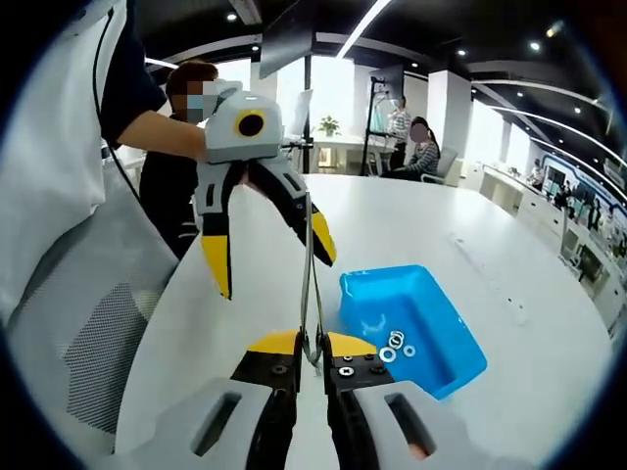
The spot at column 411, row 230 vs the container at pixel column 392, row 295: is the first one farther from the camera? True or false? True.
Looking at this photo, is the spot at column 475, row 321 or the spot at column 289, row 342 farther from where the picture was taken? The spot at column 475, row 321.
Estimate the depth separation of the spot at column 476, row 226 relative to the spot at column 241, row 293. Approximately 0.219 m.
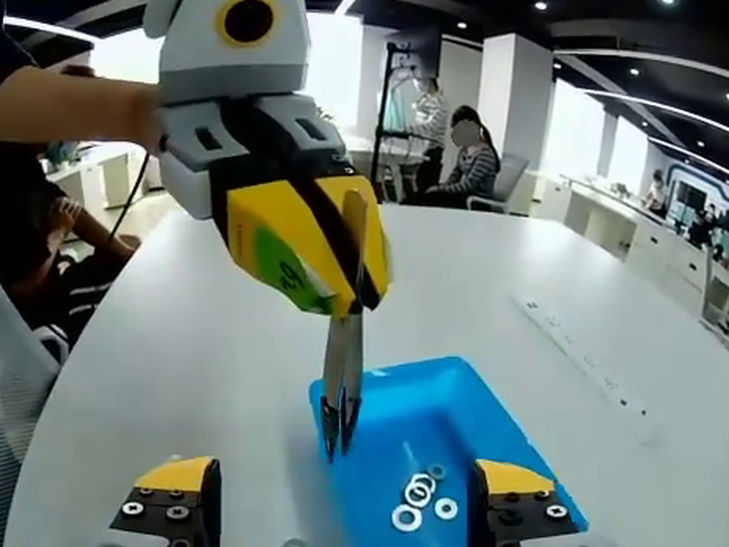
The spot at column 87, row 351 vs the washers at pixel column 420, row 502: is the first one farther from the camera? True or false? True.
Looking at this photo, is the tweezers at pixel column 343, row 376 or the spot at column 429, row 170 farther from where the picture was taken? The spot at column 429, row 170.
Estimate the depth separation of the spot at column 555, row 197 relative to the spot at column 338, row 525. Approximately 2.616 m.
